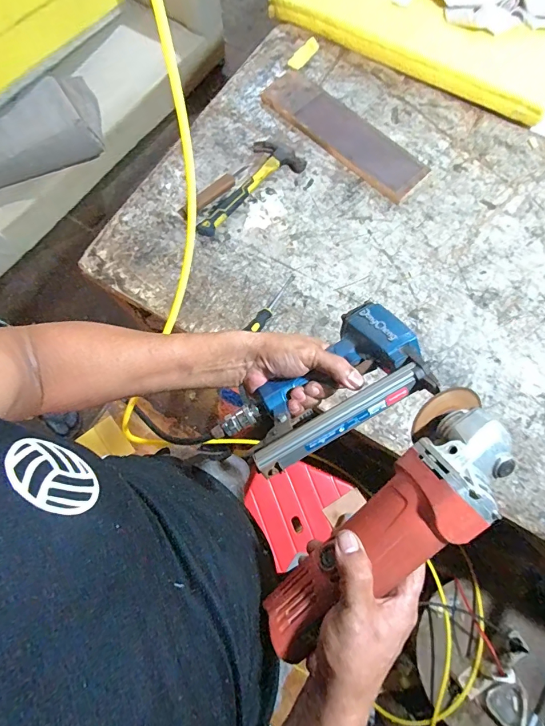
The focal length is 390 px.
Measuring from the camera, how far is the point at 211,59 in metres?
1.845

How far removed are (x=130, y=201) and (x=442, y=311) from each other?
69.0cm

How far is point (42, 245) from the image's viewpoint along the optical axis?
157.3 cm

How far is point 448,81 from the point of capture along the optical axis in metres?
0.943

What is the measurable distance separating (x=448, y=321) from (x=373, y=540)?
582 millimetres

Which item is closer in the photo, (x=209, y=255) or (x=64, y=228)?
(x=209, y=255)

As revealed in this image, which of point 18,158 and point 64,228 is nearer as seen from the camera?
point 18,158

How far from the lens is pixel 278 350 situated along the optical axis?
40.1cm

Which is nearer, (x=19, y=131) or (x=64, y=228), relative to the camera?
(x=19, y=131)

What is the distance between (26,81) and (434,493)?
6.423ft

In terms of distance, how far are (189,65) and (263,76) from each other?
111.8 cm

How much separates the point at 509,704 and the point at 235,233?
1276 mm

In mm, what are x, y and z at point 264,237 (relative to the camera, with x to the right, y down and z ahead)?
(-16, -265, 828)

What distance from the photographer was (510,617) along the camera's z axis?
1071 millimetres

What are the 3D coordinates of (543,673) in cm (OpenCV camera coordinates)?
(67.1, 77.0, 96.9)

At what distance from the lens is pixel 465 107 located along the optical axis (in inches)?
36.88

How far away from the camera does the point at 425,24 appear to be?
937 millimetres

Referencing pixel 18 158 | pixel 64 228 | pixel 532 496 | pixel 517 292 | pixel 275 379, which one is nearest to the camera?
pixel 275 379

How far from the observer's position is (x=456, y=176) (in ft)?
2.873

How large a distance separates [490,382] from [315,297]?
14.67 inches

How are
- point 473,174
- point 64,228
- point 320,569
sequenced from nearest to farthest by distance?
1. point 320,569
2. point 473,174
3. point 64,228

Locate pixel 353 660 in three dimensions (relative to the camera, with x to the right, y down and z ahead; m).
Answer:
(0.059, 0.216, 0.284)

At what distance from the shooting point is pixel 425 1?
93.4 centimetres
